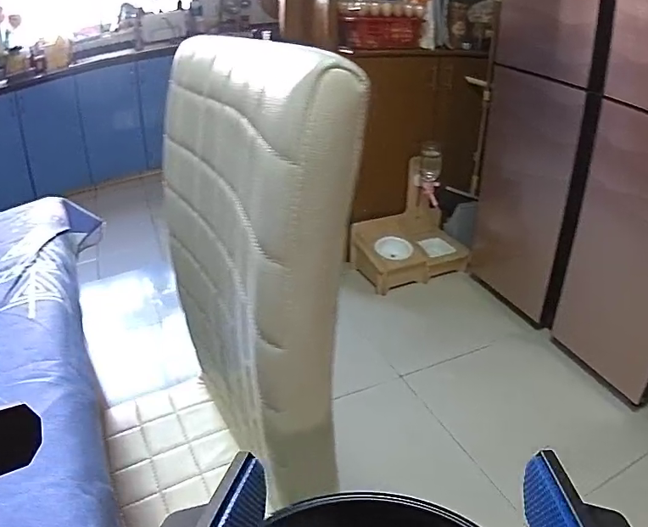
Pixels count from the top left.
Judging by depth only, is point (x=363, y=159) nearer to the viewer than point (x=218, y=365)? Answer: no
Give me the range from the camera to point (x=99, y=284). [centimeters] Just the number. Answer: 202
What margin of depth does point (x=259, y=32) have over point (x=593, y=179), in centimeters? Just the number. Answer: 190
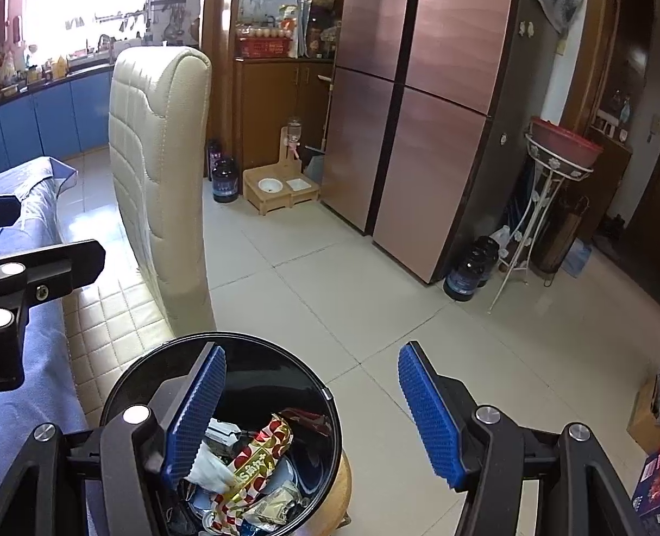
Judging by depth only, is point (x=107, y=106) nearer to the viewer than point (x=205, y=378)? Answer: no
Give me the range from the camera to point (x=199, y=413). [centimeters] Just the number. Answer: 9
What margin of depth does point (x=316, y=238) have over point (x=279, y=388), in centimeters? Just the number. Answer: 132
